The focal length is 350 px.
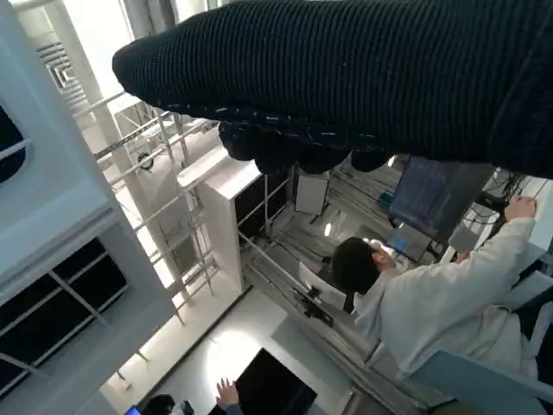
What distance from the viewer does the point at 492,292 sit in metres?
0.94

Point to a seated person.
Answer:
(432,295)

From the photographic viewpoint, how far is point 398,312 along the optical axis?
1.07 m

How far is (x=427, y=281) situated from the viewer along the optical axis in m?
1.02

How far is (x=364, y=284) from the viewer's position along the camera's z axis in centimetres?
118.3
